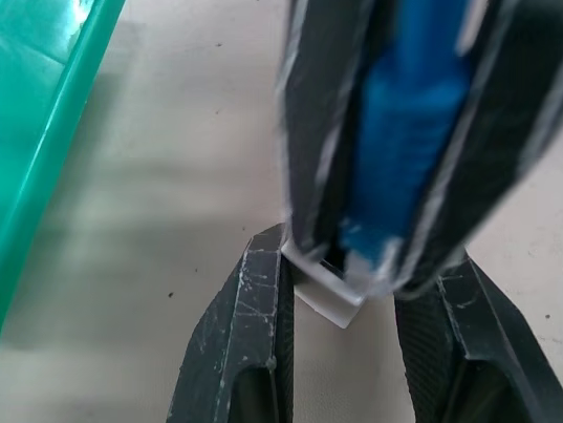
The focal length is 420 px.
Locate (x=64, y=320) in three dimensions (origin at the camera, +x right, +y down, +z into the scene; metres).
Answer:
(-0.058, 0.029, 0.112)

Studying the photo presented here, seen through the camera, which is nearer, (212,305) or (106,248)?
(212,305)

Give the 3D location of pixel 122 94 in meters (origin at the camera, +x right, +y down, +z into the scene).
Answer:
(-0.056, -0.041, 0.149)

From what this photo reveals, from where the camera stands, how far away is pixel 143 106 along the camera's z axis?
14.4cm

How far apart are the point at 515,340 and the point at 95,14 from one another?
0.138 m

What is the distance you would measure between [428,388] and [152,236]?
0.083 meters

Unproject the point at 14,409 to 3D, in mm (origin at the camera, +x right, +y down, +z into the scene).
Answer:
(-65, 49, 104)

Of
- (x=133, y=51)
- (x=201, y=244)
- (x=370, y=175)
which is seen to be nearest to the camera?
(x=370, y=175)

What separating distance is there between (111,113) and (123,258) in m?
0.056

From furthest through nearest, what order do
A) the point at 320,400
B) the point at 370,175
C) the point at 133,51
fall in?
the point at 133,51 > the point at 320,400 > the point at 370,175

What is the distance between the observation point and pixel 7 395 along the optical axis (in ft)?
0.346

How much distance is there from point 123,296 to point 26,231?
0.028 m

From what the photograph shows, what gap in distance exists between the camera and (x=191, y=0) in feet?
0.549

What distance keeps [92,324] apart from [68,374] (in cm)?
1.3

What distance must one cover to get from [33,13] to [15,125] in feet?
0.111

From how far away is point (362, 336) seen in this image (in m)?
0.093

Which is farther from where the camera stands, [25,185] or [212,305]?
[25,185]

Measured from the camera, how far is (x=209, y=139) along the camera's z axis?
0.436ft

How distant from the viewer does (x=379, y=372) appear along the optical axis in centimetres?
8.9

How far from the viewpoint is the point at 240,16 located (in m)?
0.158

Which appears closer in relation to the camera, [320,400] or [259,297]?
[259,297]

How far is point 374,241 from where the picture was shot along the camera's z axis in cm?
6.1

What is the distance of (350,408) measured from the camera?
86 millimetres
